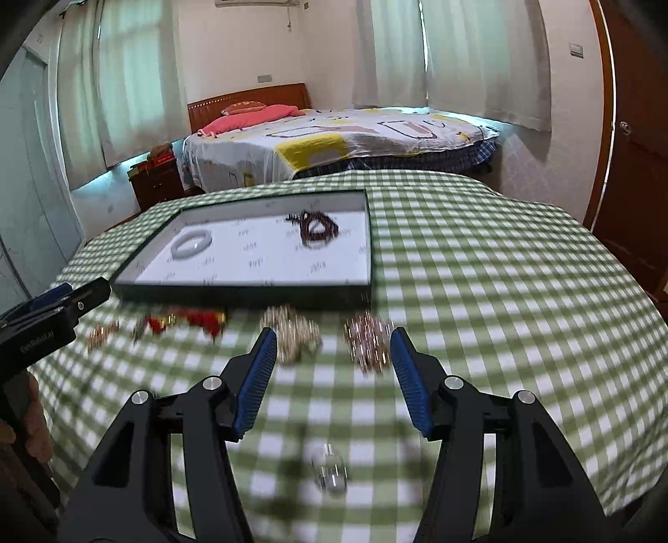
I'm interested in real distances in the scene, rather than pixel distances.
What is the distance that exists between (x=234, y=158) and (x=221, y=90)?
77.12 inches

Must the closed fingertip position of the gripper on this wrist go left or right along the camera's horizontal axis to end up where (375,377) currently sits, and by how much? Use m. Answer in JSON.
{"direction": "right", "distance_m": 0.028}

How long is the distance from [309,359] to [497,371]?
14.7cm

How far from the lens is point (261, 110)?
6.327 ft

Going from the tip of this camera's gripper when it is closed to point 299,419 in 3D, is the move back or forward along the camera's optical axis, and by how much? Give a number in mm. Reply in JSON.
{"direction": "forward", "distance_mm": 19}

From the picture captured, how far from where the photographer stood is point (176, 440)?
12.9cm

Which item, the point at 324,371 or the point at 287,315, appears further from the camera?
the point at 287,315

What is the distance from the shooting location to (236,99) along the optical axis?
2070 millimetres

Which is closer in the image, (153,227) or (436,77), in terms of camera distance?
(153,227)

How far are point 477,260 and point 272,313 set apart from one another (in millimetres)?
228

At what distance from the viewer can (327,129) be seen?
2.653ft

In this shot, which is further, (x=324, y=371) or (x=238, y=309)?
(x=238, y=309)

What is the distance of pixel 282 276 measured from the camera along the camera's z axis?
26.9cm

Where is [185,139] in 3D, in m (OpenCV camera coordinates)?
(-1.379, -1.205, 1.876)

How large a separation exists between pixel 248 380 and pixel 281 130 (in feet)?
3.545

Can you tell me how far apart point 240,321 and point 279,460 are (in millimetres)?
133

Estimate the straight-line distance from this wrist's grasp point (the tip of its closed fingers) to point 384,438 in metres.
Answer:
0.074

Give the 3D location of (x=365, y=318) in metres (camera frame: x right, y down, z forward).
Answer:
(0.024, 0.038, 0.200)

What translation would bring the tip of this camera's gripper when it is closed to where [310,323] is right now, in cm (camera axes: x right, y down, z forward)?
(-2.1, 0.7, 7.7)

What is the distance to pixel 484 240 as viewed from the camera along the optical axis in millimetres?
297

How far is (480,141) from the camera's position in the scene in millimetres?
1147

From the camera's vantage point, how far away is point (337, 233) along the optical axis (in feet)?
1.073

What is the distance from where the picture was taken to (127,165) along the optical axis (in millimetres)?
1697

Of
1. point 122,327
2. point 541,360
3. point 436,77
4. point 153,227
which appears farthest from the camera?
point 436,77

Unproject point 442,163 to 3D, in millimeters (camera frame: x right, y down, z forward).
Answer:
(487, -474, 1016)

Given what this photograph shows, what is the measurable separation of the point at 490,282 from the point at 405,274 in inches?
3.67

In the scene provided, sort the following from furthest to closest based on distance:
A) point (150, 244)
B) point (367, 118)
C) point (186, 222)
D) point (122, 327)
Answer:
point (367, 118)
point (186, 222)
point (150, 244)
point (122, 327)
